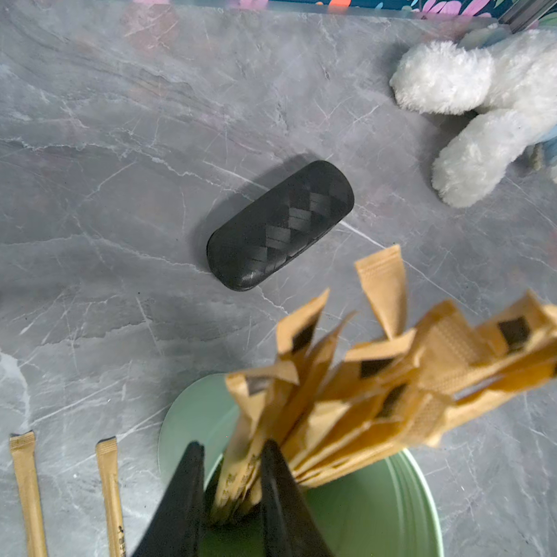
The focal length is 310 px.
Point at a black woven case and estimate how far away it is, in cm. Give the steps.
Pixel: (287, 219)
Edge pixels: (214, 274), (345, 177)
Size in the image = √((345 - 214)² + (274 - 177)²) = 163 px
Physical size ≈ 15.6 cm
Distance from the camera = focal length × physical size / size in the image = 310 × 15.6 / 163 = 29.7 cm
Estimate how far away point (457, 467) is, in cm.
30.8
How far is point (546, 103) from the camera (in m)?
0.337
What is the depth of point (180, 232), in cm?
28.3
